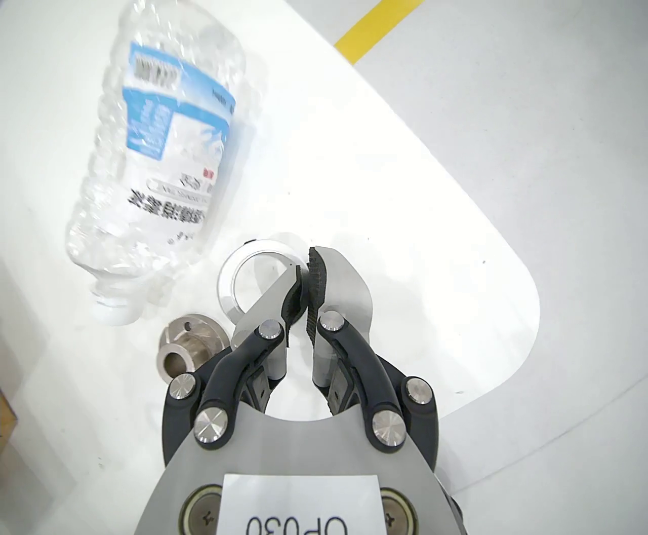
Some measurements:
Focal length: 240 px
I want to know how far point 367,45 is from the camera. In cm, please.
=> 67.9
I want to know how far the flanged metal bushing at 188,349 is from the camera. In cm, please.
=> 15.1
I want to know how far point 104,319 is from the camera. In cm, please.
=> 14.5
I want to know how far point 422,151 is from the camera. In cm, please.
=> 13.9
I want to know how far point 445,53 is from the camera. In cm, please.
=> 63.4
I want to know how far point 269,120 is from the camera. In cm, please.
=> 15.5
